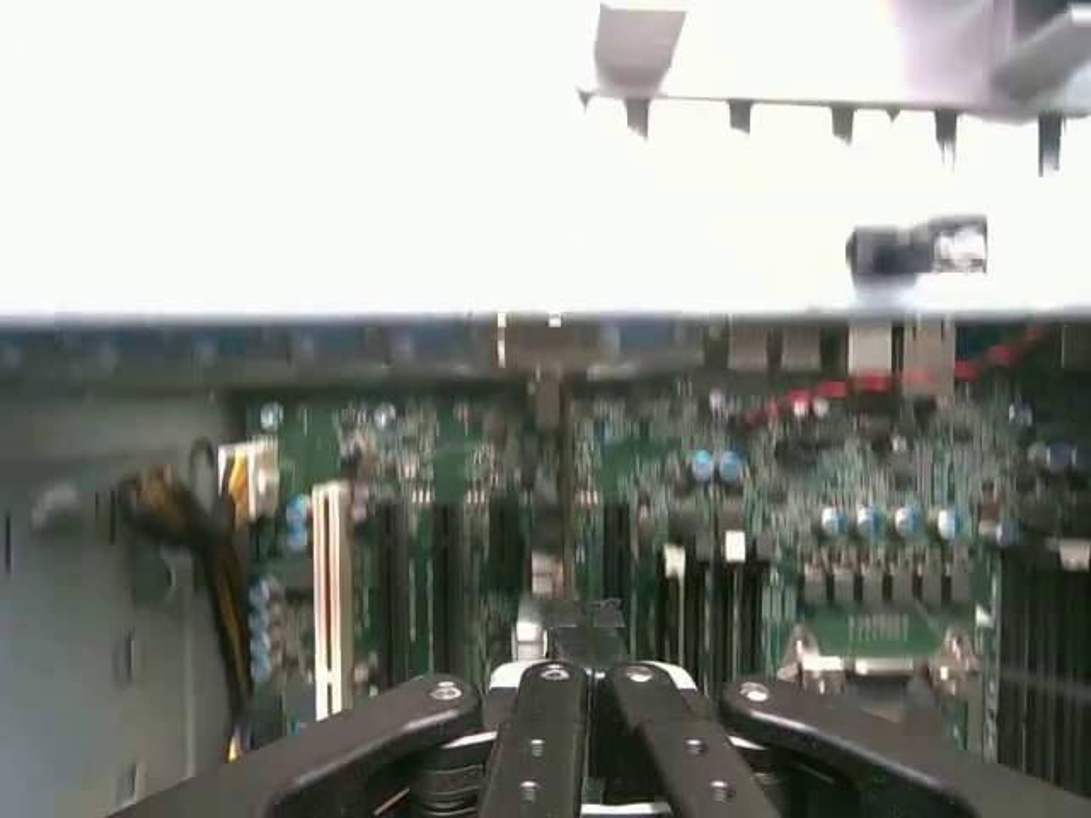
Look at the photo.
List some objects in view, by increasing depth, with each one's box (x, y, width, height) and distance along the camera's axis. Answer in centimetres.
small black plastic part: [607, 663, 170, 155]; 8.0 cm
small black plastic part: [477, 661, 113, 157]; 8.1 cm
small black plastic part: [719, 677, 372, 141]; 8.3 cm
small black plastic part: [113, 675, 368, 143]; 8.4 cm
small black plastic part: [846, 215, 141, 66]; 9.2 cm
black yellow cable bundle: [118, 440, 134, 320]; 17.9 cm
small black plastic part: [602, 503, 30, 119]; 23.7 cm
green circuit board: [245, 372, 846, 385]; 23.7 cm
red cable: [747, 325, 298, 98]; 23.9 cm
small black plastic part: [706, 561, 30, 129]; 24.1 cm
small black plastic part: [377, 499, 39, 186]; 24.1 cm
small black plastic part: [431, 503, 34, 172]; 24.5 cm

